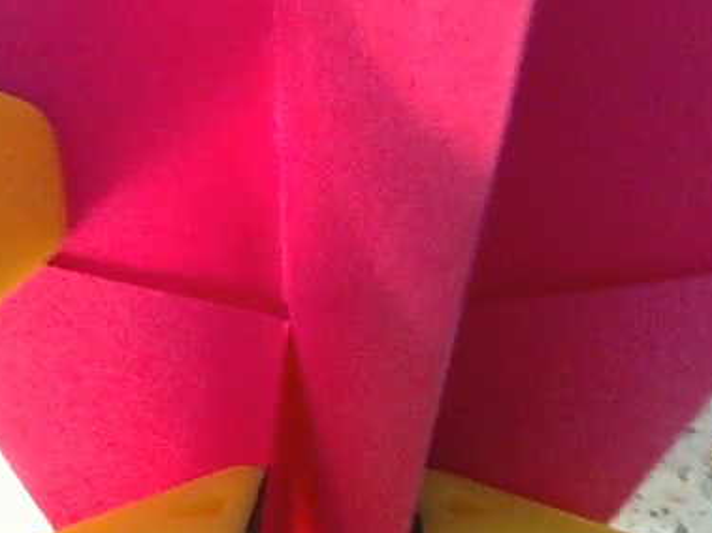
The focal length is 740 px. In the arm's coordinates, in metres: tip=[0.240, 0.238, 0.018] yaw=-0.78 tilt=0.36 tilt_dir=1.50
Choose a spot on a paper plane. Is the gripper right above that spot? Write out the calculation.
Paper plane: at (356, 110)
Where the gripper would land: (331, 503)
Offset right in the image ~ 0.006 m
Offset up in the image ~ 0.049 m
Image right, in the arm's axes = (cos(yaw), sin(yaw)) = (cos(-0.78), sin(-0.78)) = (0.711, -0.703)
Image up, in the arm's axes = (-sin(yaw), cos(yaw)) = (0.703, 0.711)
Move = offset right * image right + offset up * image up = 0.006 * (0.711, -0.703) + 0.049 * (0.703, 0.711) = (0.039, 0.031) m
Goal = tip + move = (0.240, 0.238) + (0.039, 0.031) = (0.279, 0.269) m
Distance to move = sqrt(0.039**2 + 0.031**2) = 0.050 m
Lined up (within 0.02 m)? 0.050 >= 0.02, so no
